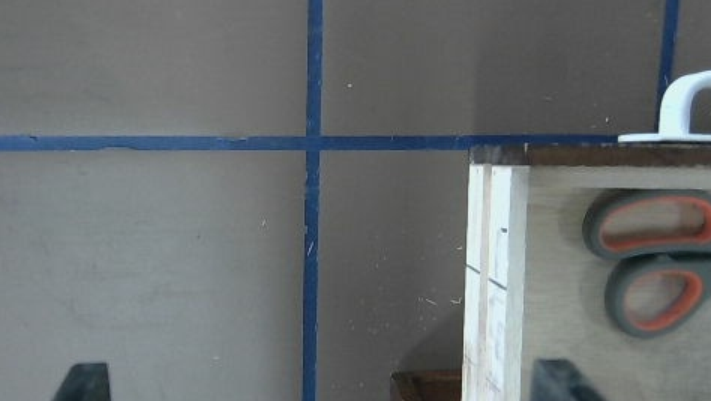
The scissors located at column 672, row 238: left or right of the hand? right
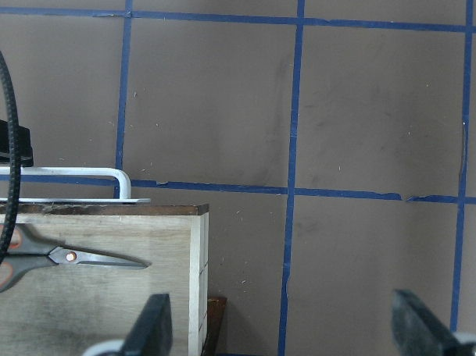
The scissors located at column 30, row 252: left or right of the hand? left
